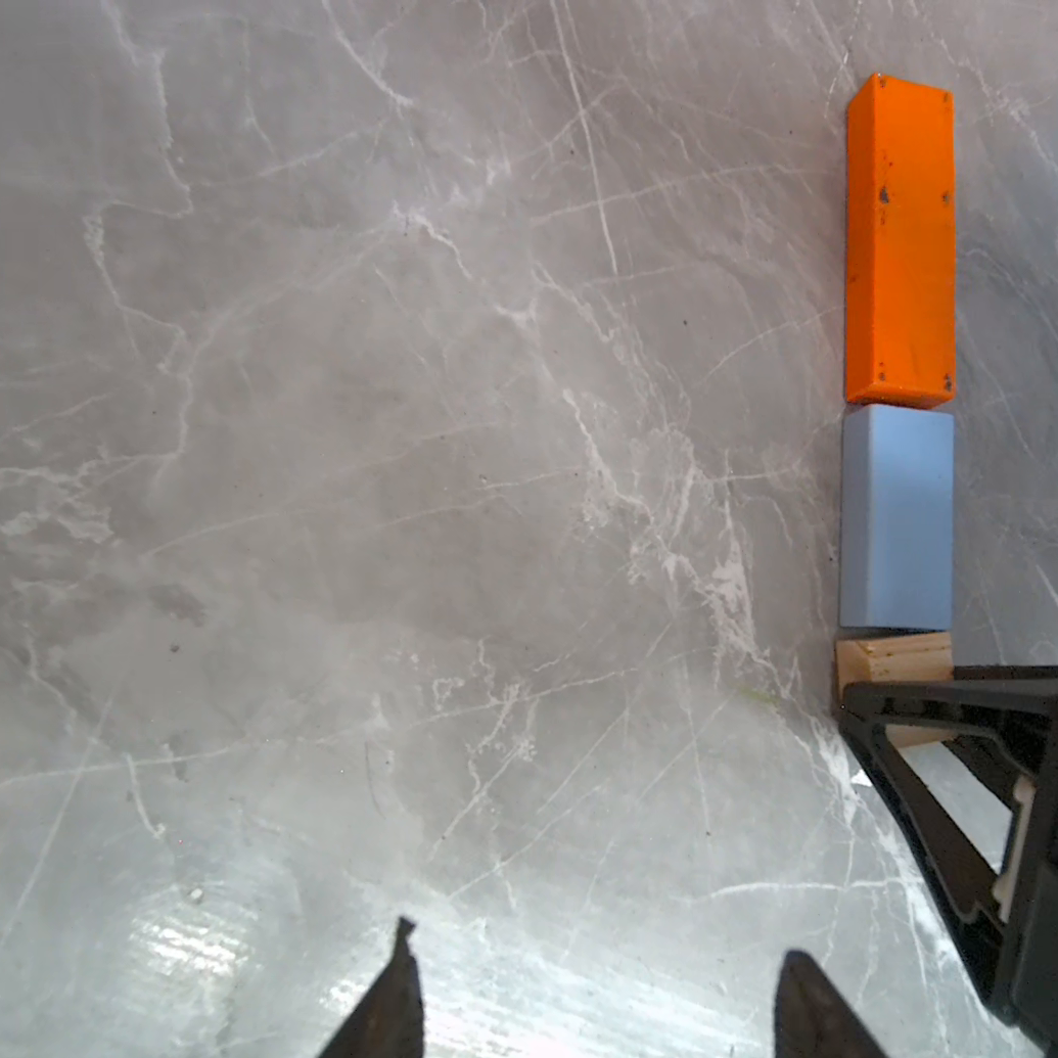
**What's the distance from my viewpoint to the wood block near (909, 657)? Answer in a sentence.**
I'd estimate 196 millimeters.

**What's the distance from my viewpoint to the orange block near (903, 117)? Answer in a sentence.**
I'd estimate 203 millimeters.

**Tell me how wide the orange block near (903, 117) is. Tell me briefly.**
Approximately 32 millimeters.

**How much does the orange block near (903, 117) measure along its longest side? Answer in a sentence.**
I'd put the orange block near (903, 117) at 91 millimeters.

